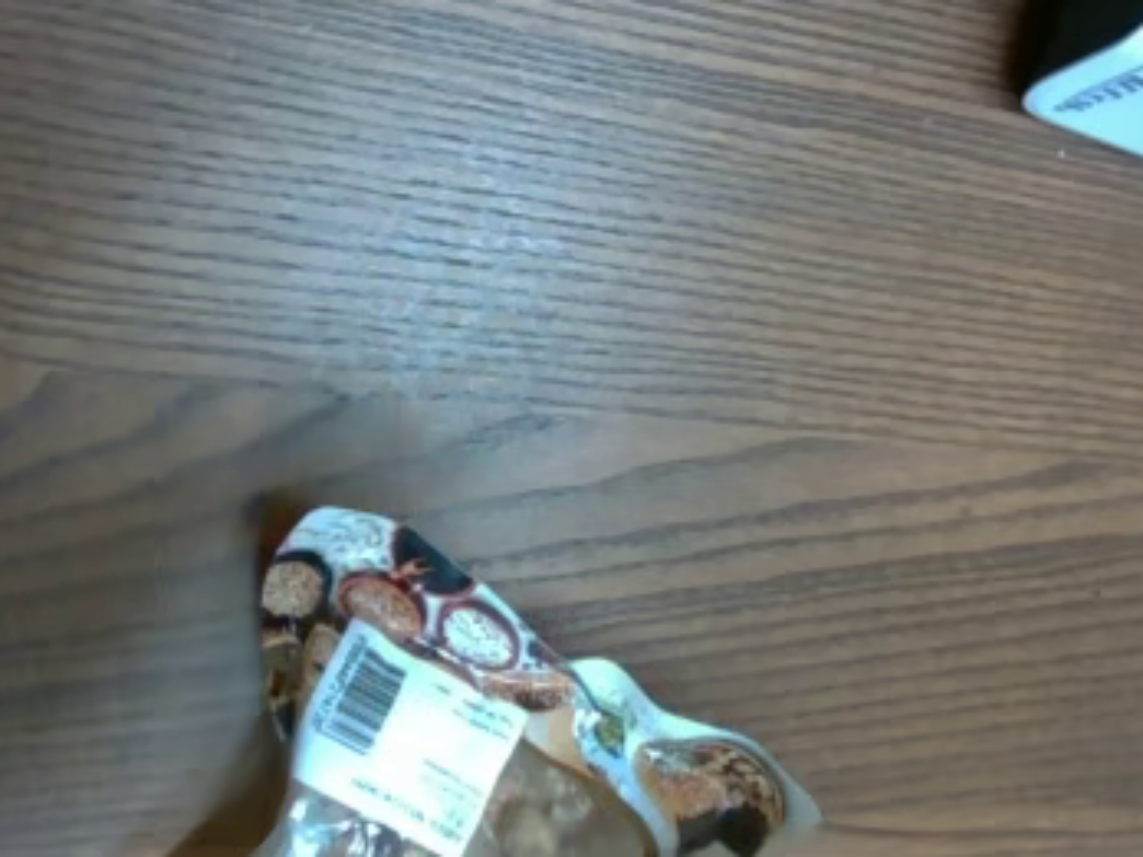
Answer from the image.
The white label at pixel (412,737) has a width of 4.5 centimetres.
